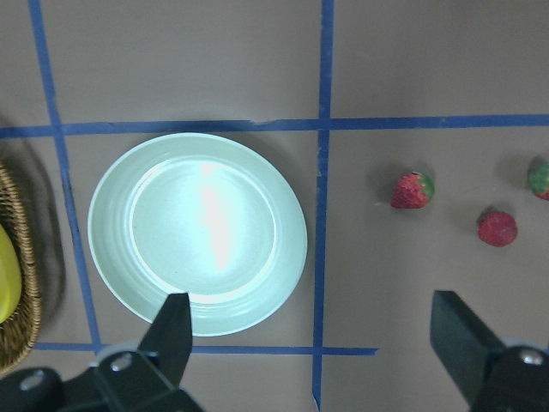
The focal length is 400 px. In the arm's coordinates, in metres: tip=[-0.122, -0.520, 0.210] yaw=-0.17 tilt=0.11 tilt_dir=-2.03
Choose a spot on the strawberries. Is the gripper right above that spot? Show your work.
Strawberries: at (413, 190)
Where the gripper would land: (306, 177)
Gap right in the image ≈ 0.088 m
Gap up in the image ≈ -0.006 m
Image right, in the arm's axes = (cos(yaw), sin(yaw)) = (cos(-0.17), sin(-0.17)) = (0.986, -0.169)
Image up, in the arm's axes = (-sin(yaw), cos(yaw)) = (0.169, 0.986)
Move = gap right * image right + gap up * image up = 0.088 * (0.986, -0.169) + (-0.006) * (0.169, 0.986) = (0.086, -0.021) m
Goal = tip + move = (-0.122, -0.520) + (0.086, -0.021) = (-0.036, -0.541) m
Distance to move = sqrt(0.086^2 + (-0.021)^2) = 0.089 m
Lined up (within 0.02 m)? 0.089 >= 0.02, so no
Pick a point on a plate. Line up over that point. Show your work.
Plate: at (198, 231)
Where the gripper would land: (306, 177)
Gap right in the image ≈ -0.100 m
Gap up in the image ≈ -0.051 m
Image right, in the arm's axes = (cos(yaw), sin(yaw)) = (cos(-0.17), sin(-0.17)) = (0.986, -0.169)
Image up, in the arm's axes = (-sin(yaw), cos(yaw)) = (0.169, 0.986)
Move = gap right * image right + gap up * image up = -0.100 * (0.986, -0.169) + (-0.051) * (0.169, 0.986) = (-0.107, -0.033) m
Goal = tip + move = (-0.122, -0.520) + (-0.107, -0.033) = (-0.229, -0.553) m
Distance to move = sqrt((-0.107)^2 + (-0.033)^2) = 0.112 m
Already lined up (within 0.02 m)? 0.112 >= 0.02, so no
